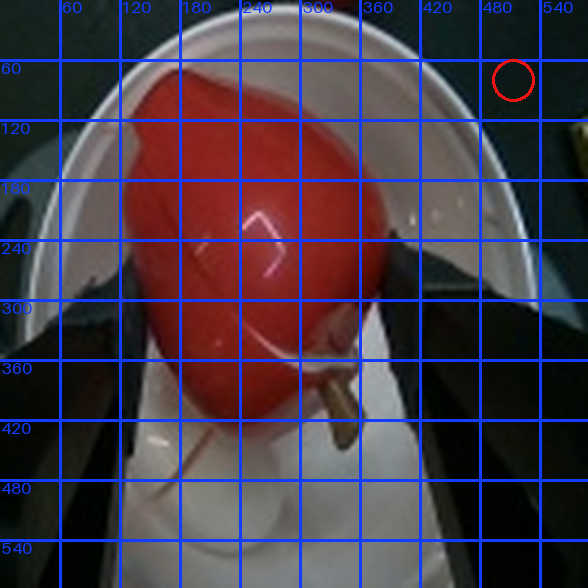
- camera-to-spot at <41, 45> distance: 10.9 inches
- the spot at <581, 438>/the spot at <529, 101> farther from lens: the spot at <529, 101>
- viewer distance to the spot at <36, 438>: 3.3 inches
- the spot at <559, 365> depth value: 3.8 inches
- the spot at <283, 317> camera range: 4.9 inches
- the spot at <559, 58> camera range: 11.8 inches
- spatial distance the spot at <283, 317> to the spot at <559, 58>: 8.8 inches
